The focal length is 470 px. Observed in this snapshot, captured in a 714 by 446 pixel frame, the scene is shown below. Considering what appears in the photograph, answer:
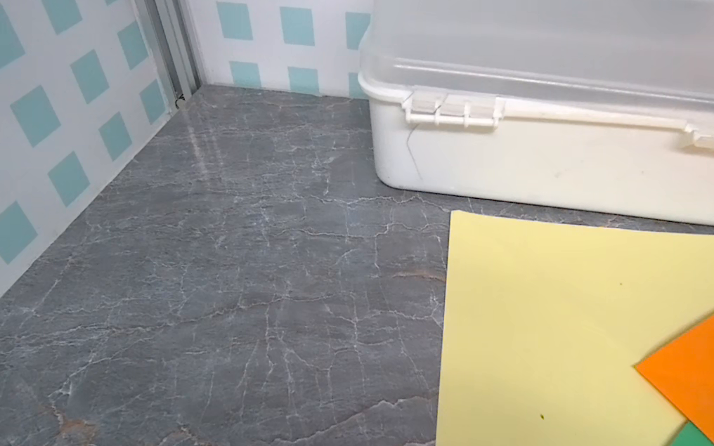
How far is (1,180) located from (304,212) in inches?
7.99

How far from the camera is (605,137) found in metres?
0.258

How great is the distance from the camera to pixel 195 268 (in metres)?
0.281

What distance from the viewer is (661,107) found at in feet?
0.799

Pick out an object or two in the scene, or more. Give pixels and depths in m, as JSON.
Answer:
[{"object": "yellow sheet", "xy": [545, 379], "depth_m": 0.213}]

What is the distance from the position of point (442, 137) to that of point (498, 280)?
8.5cm

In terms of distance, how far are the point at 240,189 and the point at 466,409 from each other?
209 millimetres

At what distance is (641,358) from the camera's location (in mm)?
218

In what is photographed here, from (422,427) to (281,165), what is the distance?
0.700ft

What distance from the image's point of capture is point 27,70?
1.136 feet

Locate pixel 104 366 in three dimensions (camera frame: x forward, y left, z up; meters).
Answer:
(0.235, 0.123, -0.067)

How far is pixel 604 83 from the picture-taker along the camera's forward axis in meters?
0.244

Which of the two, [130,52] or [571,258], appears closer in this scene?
[571,258]

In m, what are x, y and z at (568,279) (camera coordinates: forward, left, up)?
(0.256, -0.120, -0.030)

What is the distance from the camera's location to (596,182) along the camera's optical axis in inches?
10.94

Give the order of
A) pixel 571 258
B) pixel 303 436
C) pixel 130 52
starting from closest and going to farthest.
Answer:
pixel 303 436
pixel 571 258
pixel 130 52

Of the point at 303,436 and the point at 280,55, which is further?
the point at 280,55

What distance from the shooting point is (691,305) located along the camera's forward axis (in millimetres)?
239
